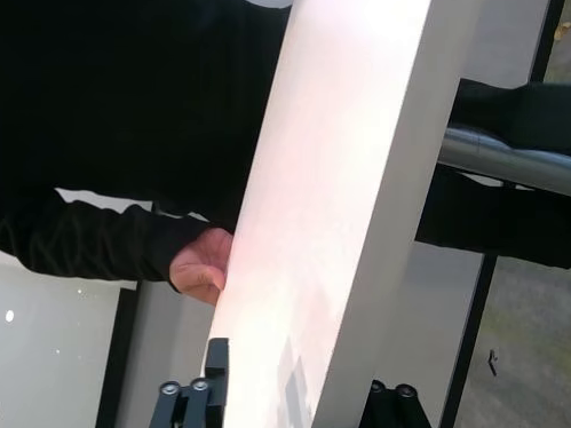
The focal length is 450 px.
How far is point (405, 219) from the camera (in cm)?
15.0
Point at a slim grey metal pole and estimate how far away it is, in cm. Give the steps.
Position in the image: (468, 150)
Edges: (532, 186), (540, 151)
Span in the image = sqrt((540 - 532)^2 + (186 - 151)^2) = 36 px
True span: about 2.7 cm
Distance = focal length * true span / span in the image = 450 * 2.7 / 36 = 33.8 cm
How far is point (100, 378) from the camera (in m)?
1.277
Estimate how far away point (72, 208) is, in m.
0.654
